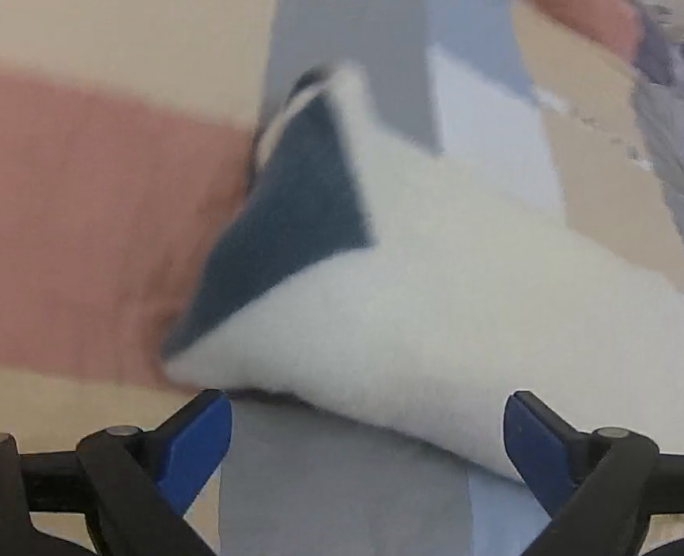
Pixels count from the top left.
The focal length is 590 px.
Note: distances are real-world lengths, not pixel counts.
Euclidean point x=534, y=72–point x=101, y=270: 57 centimeters.
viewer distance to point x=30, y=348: 24 centimeters.
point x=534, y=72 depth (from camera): 65 centimeters.
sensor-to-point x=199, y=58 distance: 38 centimeters.
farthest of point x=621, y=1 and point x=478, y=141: Point x=621, y=1.
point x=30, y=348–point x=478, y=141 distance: 41 centimeters.
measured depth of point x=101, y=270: 28 centimeters.
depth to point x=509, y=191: 51 centimeters.
